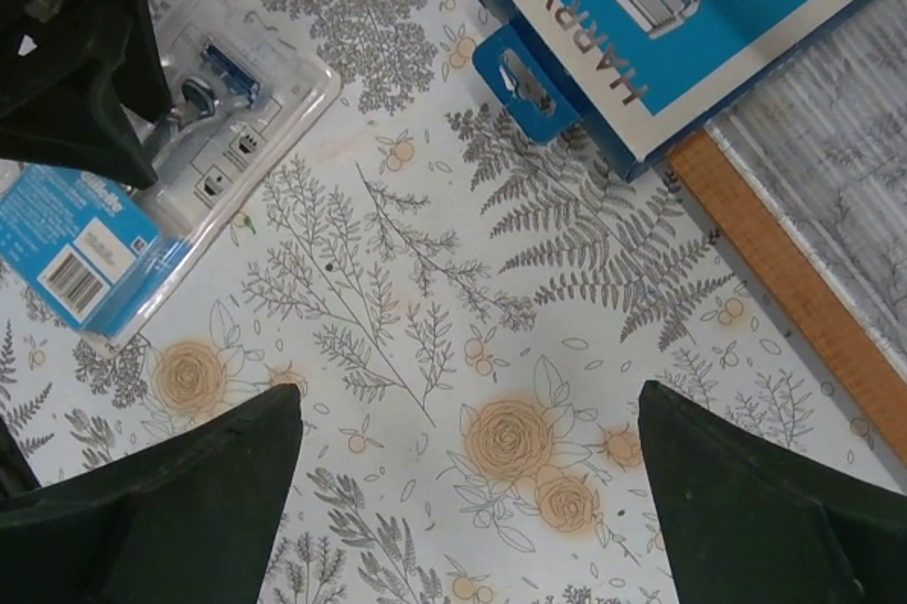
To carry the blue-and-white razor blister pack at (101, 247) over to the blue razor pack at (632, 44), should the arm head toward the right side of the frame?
yes
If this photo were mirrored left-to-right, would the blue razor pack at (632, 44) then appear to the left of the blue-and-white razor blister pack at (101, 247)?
yes
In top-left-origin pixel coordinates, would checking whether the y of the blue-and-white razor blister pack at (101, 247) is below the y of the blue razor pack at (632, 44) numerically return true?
no
